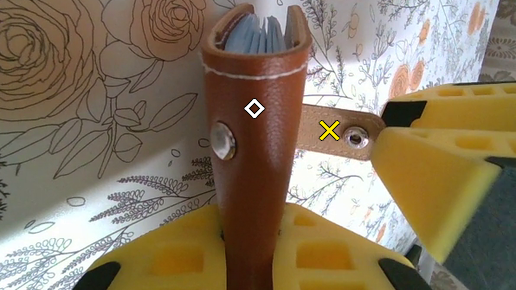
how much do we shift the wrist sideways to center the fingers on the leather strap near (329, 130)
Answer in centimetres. Best guess: 2.9 cm to the right.
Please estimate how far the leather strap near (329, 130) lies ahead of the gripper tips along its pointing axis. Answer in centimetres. Estimated 3.4 cm.
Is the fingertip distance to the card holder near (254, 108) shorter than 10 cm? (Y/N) Y
